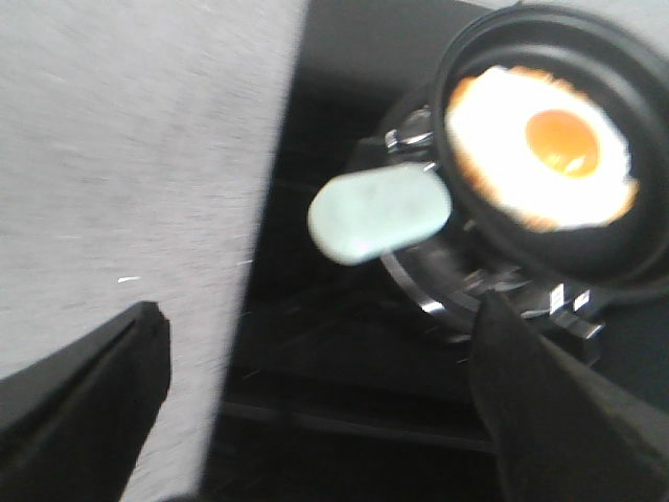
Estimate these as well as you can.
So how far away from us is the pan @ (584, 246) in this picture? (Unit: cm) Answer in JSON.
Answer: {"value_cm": 26.7}
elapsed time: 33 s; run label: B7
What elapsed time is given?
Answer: The elapsed time given is 33 s.
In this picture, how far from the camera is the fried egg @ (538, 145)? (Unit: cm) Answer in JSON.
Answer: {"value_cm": 27.6}
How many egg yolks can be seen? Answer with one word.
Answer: One
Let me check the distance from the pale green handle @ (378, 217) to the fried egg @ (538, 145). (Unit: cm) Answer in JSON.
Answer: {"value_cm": 13.1}
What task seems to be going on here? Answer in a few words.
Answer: Handling a pan on a stove
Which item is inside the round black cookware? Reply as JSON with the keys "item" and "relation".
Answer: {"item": "fried egg", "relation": "in the pan"}
